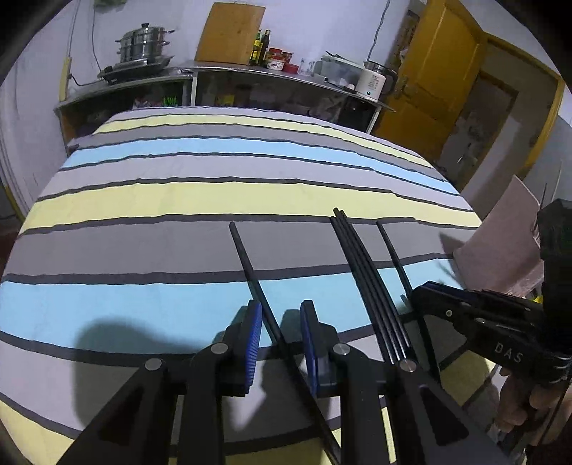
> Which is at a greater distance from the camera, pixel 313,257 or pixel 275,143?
Pixel 275,143.
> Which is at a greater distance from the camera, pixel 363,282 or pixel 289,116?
Pixel 289,116.
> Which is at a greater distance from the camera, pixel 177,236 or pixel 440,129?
Pixel 440,129.
